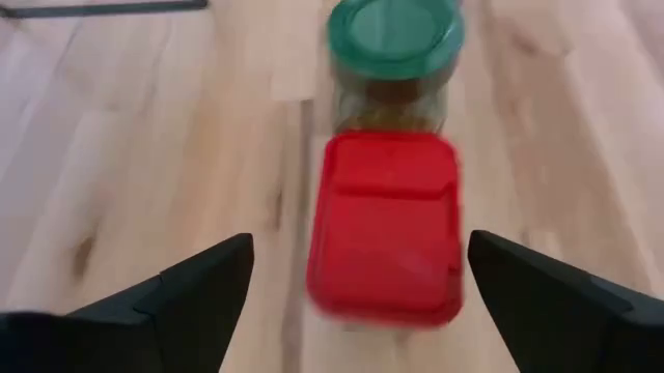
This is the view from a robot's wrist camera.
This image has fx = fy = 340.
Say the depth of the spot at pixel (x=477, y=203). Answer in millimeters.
190mm
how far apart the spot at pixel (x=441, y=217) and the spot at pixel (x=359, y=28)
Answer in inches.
2.6in
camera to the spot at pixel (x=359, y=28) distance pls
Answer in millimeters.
108mm
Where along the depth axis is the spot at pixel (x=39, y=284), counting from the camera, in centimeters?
19.7cm
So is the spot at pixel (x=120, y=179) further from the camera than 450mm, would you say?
No
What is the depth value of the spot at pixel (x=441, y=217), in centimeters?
10.5cm
